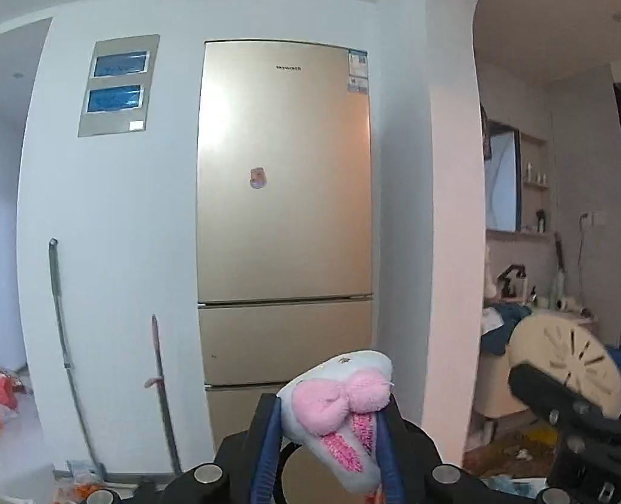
What's the distance from my viewpoint to the spot at (x=45, y=503)? Use m. Number only. 1.08
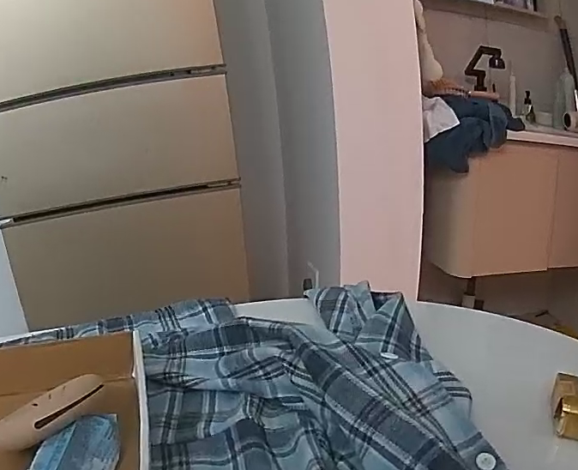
What's the distance from my viewpoint to the spot at (x=483, y=213)? Use m. Number only. 1.41
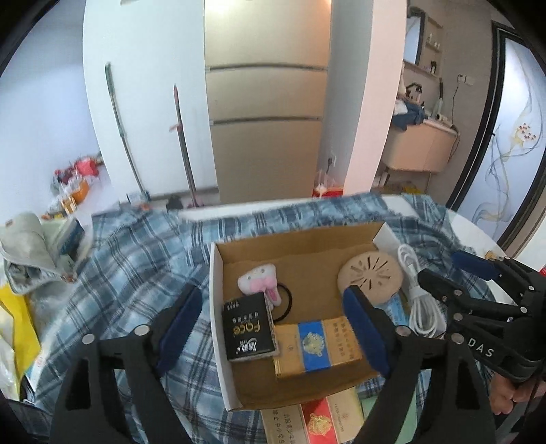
What's the distance from my viewpoint to the spot at (x=173, y=165)? Use m. Number only. 1.38
